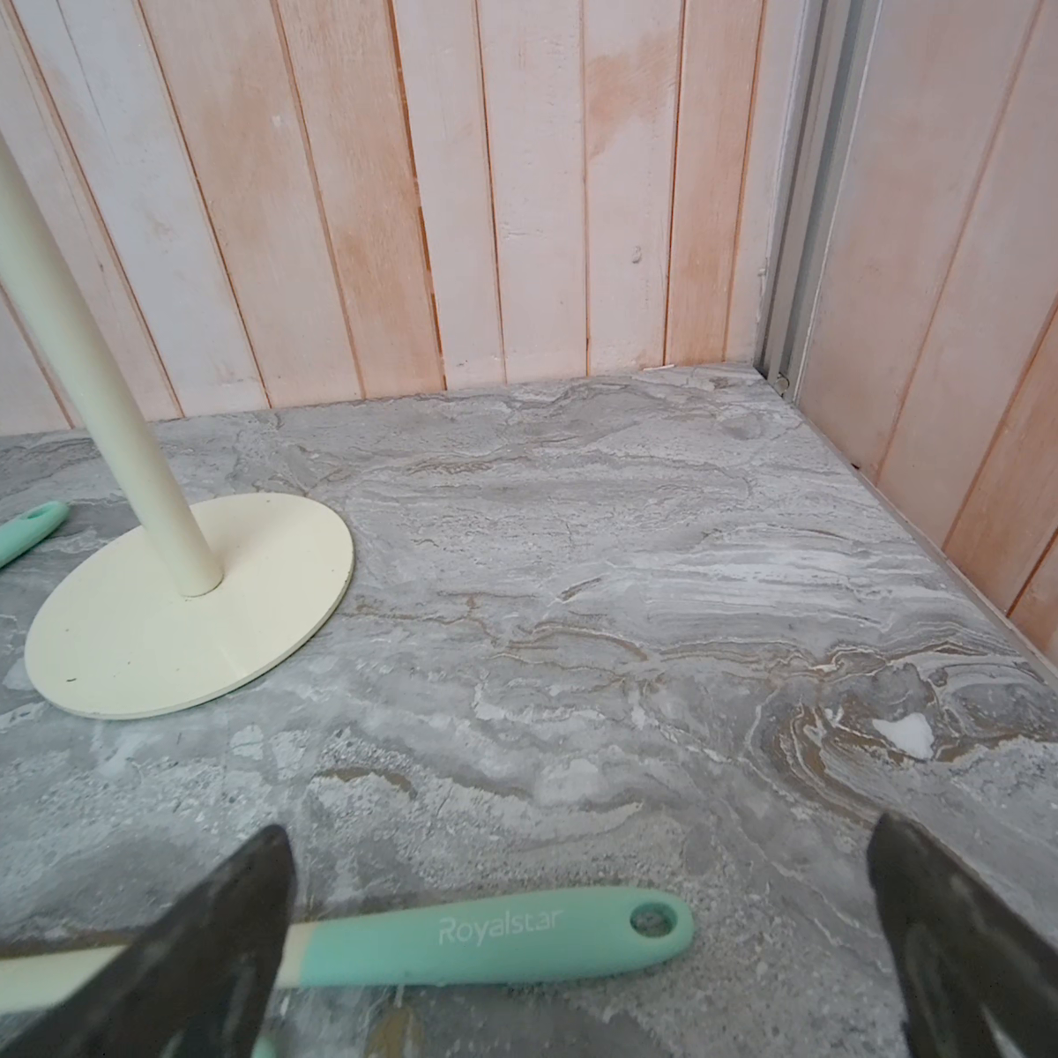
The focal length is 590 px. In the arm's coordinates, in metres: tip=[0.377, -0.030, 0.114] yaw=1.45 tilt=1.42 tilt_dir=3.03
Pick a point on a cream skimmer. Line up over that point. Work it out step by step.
Cream skimmer: pixel (491, 935)
Going straight down, the gripper lands: below the image
Offset right in the image ≈ -0.032 m
Offset up in the image ≈ 0.025 m
Image right, in the arm's axes = (cos(yaw), sin(yaw)) = (cos(1.45), sin(1.45)) = (0.121, 0.993)
Image up, in the arm's axes = (-sin(yaw), cos(yaw)) = (-0.993, 0.121)
Move = offset right × image right + offset up × image up = -0.032 × (0.121, 0.993) + 0.025 × (-0.993, 0.121) = (-0.029, -0.029) m
Target = tip + move = (0.377, -0.030) + (-0.029, -0.029) = (0.348, -0.059) m
Distance to move = √((-0.029)² + (-0.029)²) = 0.041 m
Lined up to begin with (within 0.02 m)? 0.041 ≥ 0.02, so no
